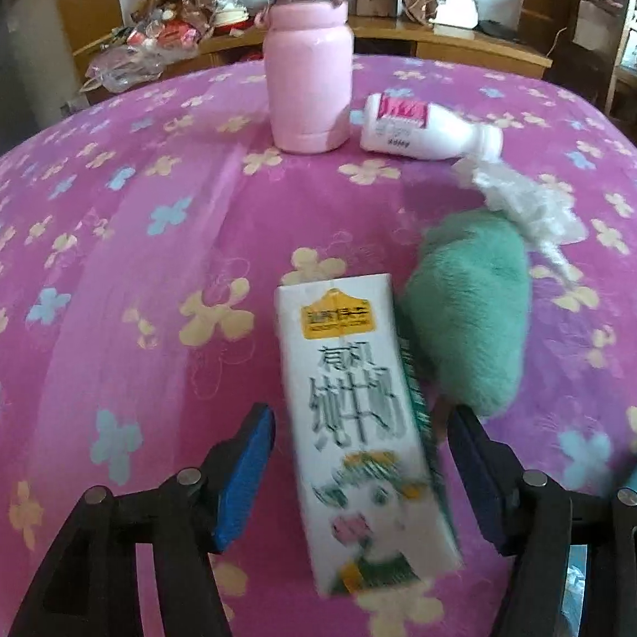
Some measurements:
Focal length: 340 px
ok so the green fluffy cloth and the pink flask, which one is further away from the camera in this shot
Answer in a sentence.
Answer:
My answer is the pink flask.
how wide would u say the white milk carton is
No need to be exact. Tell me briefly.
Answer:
Around 45 millimetres, I'd say.
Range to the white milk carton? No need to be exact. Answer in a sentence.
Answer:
That's 106 millimetres.
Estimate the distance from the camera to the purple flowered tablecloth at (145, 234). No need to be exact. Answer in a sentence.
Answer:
That's 204 millimetres.
